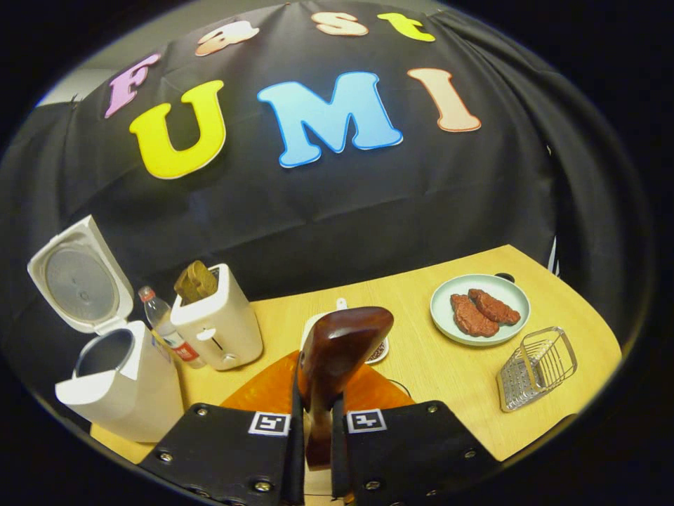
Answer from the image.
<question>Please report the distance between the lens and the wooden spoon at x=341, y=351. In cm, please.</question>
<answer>6.7 cm</answer>
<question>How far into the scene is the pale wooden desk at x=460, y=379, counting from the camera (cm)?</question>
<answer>24.6 cm</answer>
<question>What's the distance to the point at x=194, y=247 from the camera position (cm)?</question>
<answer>55.3 cm</answer>
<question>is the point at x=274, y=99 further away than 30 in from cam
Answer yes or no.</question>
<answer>no</answer>
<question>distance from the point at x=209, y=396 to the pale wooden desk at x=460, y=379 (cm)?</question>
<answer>41.8 cm</answer>
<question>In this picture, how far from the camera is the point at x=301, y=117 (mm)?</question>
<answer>486 mm</answer>
